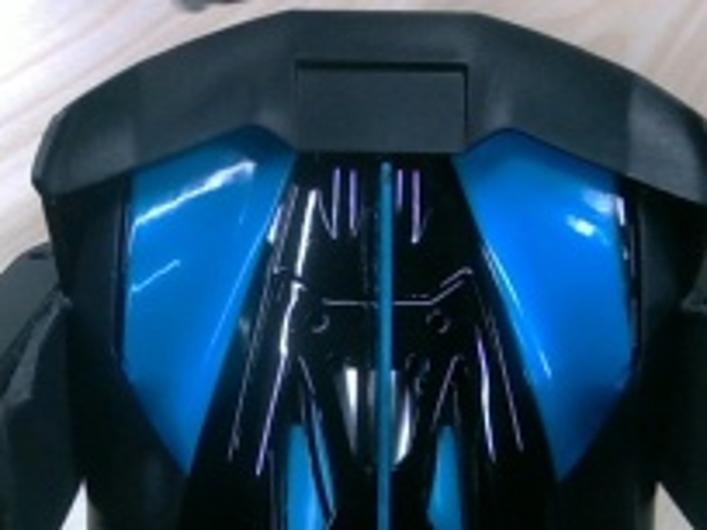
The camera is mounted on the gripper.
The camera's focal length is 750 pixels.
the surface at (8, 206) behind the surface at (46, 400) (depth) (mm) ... 134
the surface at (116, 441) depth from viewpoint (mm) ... 73
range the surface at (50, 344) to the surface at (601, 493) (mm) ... 56
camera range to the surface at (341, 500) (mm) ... 75
